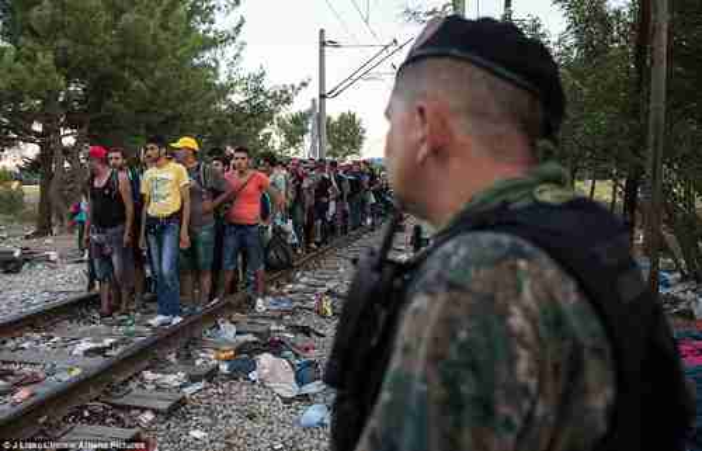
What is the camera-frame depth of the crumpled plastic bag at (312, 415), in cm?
474.2
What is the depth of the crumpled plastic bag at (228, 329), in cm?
714.1
